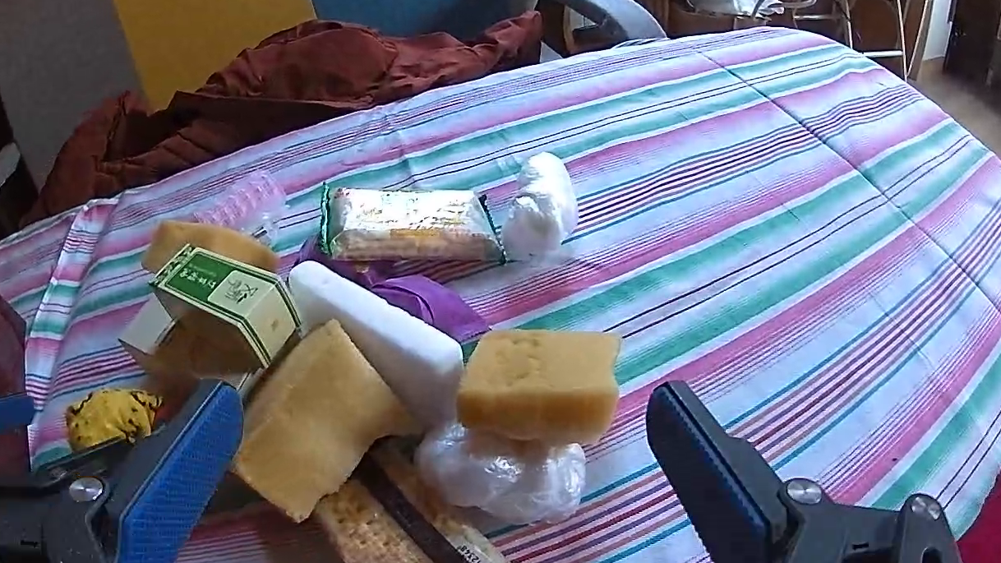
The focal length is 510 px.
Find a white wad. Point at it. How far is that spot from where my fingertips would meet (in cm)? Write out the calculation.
Where the fingertips would meet: at (447, 373), depth ≈ 12.9 cm
White wad: at (541, 200), depth ≈ 28.6 cm
Ahead = object depth - fingertip depth = 28.6 - 12.9 = 15.7 cm
Right of the fingertips ≈ 5.5 cm
Down from the fingertips ≈ -5.6 cm
Total distance = √(ahead² + right² + down²) = √(15.7² + 5.5² + (-5.6)²) = 17.6 cm
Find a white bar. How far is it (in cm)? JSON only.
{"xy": [380, 327], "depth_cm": 20.8}
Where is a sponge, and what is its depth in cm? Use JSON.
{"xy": [537, 385], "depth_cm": 17.5}
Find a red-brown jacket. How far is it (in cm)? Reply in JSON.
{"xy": [307, 71], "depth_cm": 54.8}
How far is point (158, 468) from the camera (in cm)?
7.3
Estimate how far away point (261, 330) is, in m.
0.200
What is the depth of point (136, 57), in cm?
82.3
